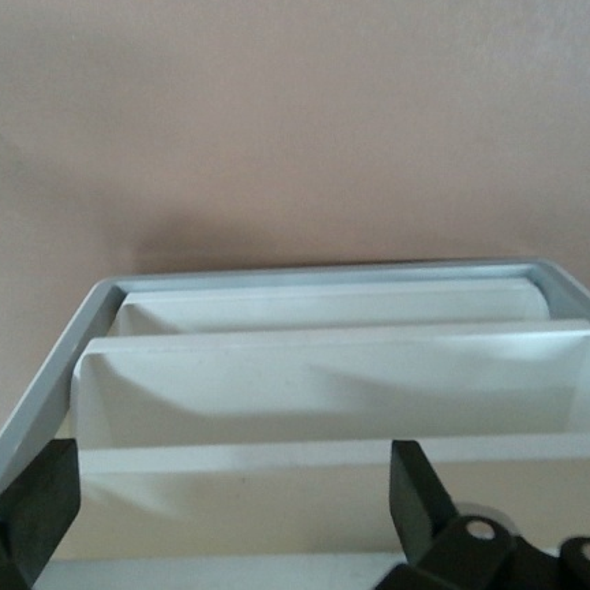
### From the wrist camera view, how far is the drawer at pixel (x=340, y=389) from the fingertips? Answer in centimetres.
11.3

